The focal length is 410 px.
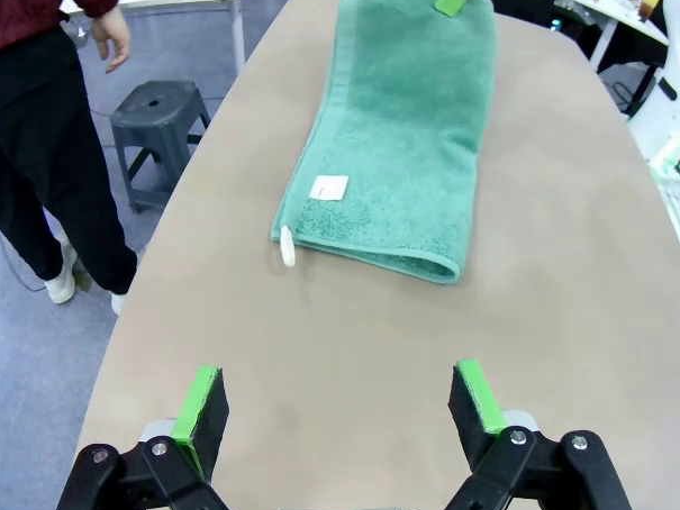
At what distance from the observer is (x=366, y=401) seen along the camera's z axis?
0.912 feet

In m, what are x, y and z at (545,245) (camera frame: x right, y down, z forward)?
(0.203, -0.010, 0.369)

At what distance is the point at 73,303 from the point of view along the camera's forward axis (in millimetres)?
1227

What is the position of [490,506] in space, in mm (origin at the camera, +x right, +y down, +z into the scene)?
(31, 52, 69)

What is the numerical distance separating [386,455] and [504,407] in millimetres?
98

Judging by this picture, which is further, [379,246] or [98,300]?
[98,300]

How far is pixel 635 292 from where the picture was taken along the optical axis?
345mm

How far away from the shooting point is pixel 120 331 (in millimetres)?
293

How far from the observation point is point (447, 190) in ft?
1.222

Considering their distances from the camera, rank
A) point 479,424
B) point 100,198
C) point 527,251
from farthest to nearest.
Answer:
point 100,198 > point 527,251 > point 479,424

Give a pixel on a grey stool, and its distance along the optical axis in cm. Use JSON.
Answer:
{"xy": [154, 109], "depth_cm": 117.3}

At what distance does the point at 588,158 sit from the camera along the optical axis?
0.458 m

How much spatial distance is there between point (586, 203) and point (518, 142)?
0.113m

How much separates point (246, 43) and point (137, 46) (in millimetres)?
777

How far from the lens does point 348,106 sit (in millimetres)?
424

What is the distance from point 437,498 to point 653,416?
0.222 meters

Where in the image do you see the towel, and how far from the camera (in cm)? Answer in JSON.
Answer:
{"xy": [401, 131], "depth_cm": 41.5}

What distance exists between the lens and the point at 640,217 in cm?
40.8

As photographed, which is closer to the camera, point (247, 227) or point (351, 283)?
point (351, 283)
